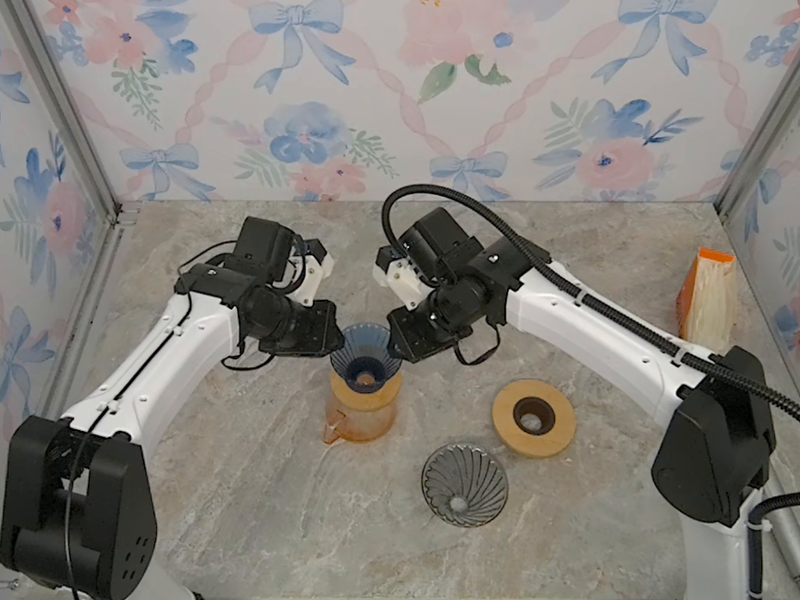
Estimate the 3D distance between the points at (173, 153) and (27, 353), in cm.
42.5
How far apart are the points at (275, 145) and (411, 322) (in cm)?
53.7
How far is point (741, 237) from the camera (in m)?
1.22
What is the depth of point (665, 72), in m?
1.05
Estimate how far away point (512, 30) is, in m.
1.00
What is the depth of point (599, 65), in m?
1.05
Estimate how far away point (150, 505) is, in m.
0.48
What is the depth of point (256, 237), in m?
0.69
